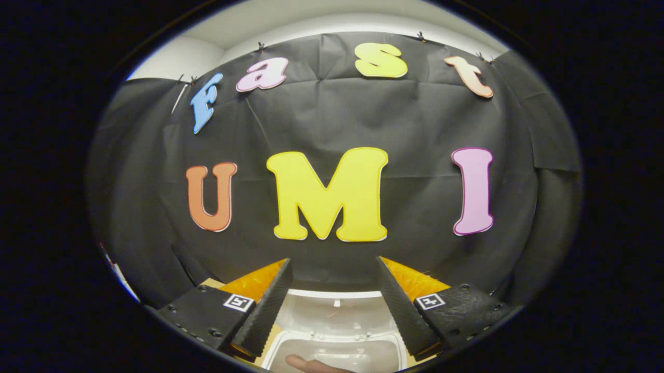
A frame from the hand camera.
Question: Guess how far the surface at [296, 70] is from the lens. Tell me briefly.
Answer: Somewhere near 43.9 cm.

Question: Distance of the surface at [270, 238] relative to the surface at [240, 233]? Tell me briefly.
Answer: Approximately 12.1 cm.

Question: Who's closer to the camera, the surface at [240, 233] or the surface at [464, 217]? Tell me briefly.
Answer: Looks like the surface at [464, 217].

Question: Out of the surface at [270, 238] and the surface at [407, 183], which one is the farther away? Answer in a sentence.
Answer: That would be the surface at [270, 238].

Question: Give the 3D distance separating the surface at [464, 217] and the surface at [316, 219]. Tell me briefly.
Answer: Around 45.9 cm, point to point.

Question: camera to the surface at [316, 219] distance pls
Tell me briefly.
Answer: Close to 47.6 cm.

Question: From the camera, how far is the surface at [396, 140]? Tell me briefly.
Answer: Estimated at 42.7 cm.

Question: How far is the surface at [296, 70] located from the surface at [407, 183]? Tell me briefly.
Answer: Around 59.2 cm.

